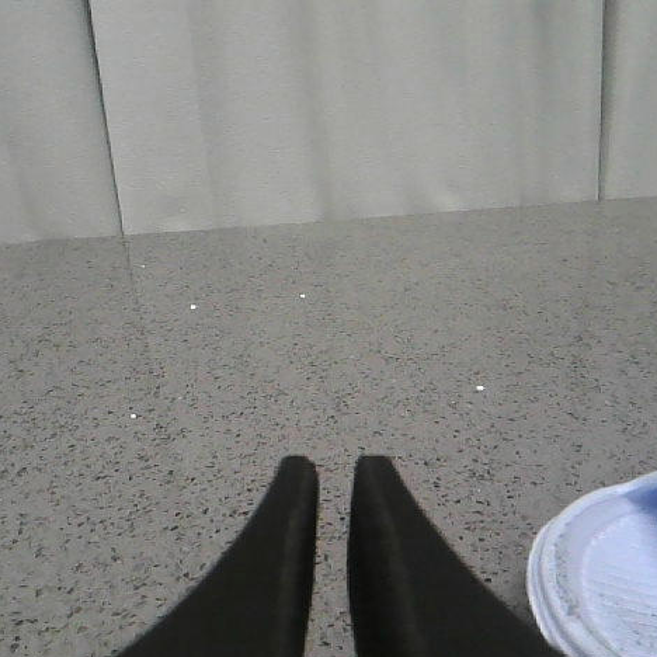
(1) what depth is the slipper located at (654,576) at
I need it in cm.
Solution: 19.3 cm
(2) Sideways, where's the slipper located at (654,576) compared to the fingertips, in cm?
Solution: right 8.9 cm
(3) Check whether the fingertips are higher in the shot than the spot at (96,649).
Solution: yes
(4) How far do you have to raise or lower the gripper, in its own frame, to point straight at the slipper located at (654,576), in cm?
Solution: down 6.5 cm
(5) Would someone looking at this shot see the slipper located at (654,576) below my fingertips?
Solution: yes
